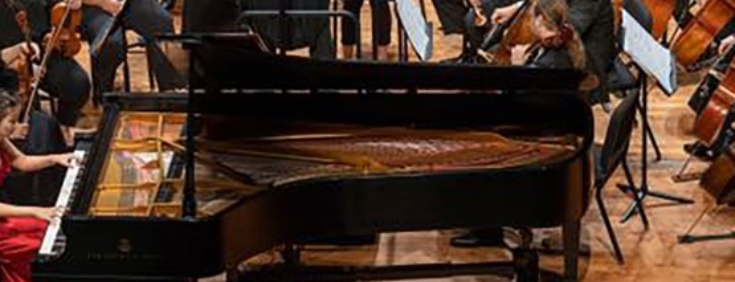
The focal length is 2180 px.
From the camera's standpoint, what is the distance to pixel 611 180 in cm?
1013

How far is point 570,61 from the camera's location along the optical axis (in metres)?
9.15

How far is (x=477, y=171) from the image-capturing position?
8041mm

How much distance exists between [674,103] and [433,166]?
310 centimetres

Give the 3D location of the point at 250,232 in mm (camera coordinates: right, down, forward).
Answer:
(-419, 329, 7824)

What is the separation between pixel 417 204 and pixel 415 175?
4.7 inches

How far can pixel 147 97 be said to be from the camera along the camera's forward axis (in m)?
8.89

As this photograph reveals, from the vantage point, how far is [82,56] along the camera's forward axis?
11.8m

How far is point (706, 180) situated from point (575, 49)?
873mm

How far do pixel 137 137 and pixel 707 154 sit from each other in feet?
9.39

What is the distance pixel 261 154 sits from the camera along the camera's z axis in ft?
27.5

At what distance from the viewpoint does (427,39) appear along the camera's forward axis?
382 inches

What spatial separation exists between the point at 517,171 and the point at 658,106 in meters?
3.14

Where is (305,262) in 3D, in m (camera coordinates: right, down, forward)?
(-0.27, 0.52, 9.27)

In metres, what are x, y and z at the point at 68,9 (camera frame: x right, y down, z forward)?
(-1.37, -0.60, 9.93)

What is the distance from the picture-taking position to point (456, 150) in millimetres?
8461

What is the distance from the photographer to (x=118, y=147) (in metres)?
8.45

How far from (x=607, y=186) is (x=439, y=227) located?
215cm
